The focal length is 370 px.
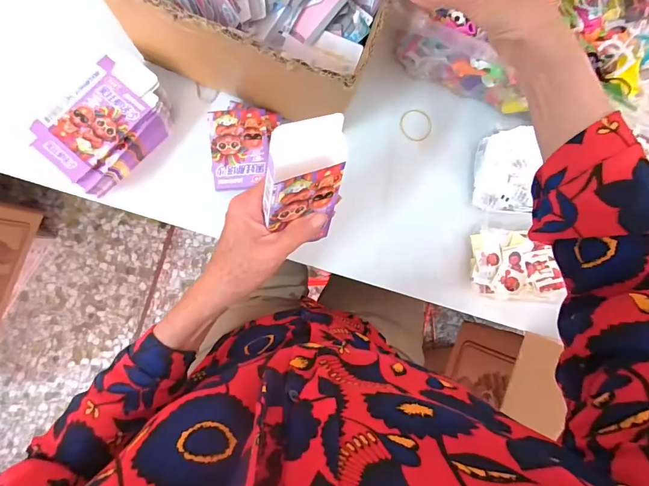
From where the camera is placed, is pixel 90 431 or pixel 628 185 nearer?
pixel 628 185

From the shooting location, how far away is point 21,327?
3.292 ft

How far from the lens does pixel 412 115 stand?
1.644ft

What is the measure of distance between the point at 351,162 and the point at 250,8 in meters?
0.211

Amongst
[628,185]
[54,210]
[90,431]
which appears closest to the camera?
[628,185]

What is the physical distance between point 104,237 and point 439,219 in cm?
95.5

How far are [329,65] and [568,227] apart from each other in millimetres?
290

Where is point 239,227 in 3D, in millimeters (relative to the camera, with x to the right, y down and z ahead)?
(-69, -12, 300)

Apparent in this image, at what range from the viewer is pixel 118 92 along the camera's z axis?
1.317 ft

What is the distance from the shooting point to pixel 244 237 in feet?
0.981

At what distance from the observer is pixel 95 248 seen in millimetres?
1049

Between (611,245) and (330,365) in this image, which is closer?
(611,245)

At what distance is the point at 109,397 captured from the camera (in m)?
0.303

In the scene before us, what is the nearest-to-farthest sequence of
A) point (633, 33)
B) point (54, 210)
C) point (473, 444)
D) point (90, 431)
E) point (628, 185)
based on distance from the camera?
point (473, 444) < point (628, 185) < point (90, 431) < point (633, 33) < point (54, 210)

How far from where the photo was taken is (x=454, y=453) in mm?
236

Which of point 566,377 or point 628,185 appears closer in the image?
point 628,185

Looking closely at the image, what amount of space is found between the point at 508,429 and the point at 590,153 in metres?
0.209

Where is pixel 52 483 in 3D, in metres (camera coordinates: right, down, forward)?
(-0.197, 0.174, 0.269)

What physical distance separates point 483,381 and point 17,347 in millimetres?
1180

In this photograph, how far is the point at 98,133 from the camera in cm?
39.4

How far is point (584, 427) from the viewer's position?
0.780ft

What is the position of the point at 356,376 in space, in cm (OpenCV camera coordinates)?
(2.9, 12.2, 33.9)

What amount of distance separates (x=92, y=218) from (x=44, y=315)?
0.291 m
